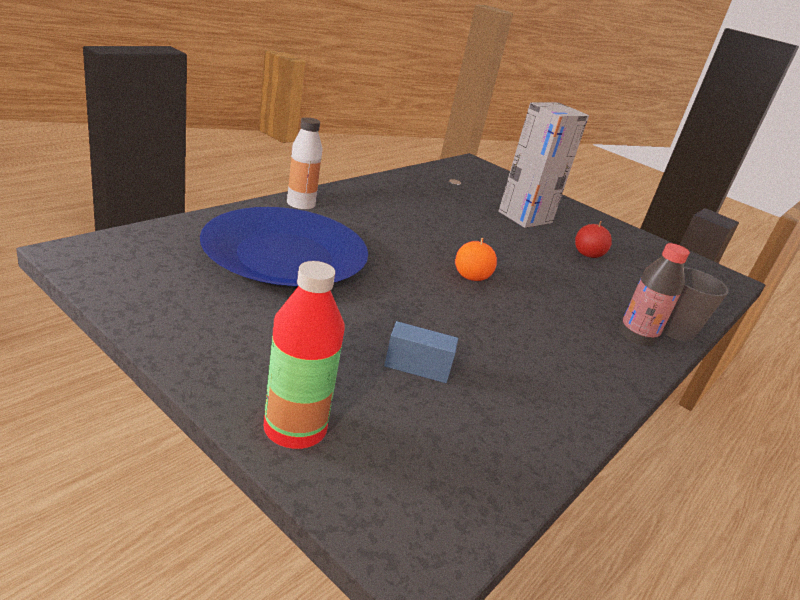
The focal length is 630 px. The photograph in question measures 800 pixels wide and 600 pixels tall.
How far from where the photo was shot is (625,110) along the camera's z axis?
5.23 metres

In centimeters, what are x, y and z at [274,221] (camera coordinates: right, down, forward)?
(-19.0, -11.9, 95.6)

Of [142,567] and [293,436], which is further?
[142,567]

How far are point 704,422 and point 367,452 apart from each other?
2.00 m

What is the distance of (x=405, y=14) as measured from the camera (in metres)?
3.99

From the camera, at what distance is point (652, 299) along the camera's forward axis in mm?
840

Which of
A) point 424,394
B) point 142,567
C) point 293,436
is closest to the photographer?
point 293,436

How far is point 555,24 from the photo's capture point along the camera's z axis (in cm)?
449.5

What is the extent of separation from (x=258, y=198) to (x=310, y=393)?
568 millimetres

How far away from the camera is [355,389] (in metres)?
0.68

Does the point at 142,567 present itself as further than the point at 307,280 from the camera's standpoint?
Yes

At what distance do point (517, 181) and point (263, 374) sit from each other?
2.171 ft

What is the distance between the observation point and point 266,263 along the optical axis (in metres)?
0.86

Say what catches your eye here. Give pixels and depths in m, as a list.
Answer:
- plate [281,244]: 0.916 m
- box [542,163]: 1.093 m

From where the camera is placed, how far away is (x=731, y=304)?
104.0cm

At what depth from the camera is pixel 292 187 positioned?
3.371ft

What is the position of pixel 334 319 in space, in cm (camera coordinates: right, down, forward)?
(-5.6, 1.7, 53.9)

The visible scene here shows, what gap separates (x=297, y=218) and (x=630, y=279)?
0.55m
